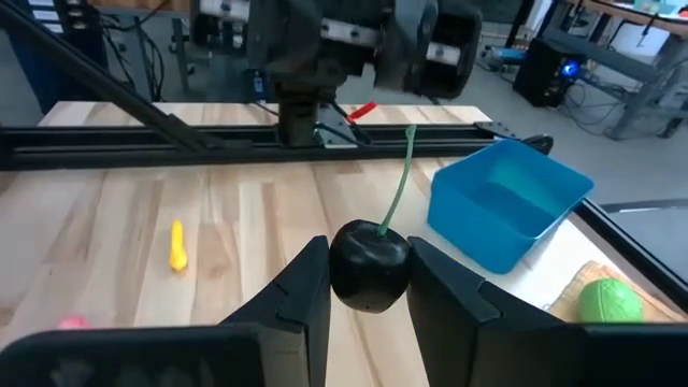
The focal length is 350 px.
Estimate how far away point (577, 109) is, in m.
3.274
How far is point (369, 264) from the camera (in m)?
0.092
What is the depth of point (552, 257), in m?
0.409
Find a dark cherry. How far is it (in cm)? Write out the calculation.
Position in the image: (369, 256)
Endpoints: (369, 221), (369, 311)
Size in pixels = 311 − 221 = 90 px
Real size ≈ 2.5 cm
Distance from the camera = focal length × real size ÷ size in pixels = 350 × 2.5 ÷ 90 = 9.7 cm
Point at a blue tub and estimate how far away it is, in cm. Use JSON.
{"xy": [507, 192], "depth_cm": 50.5}
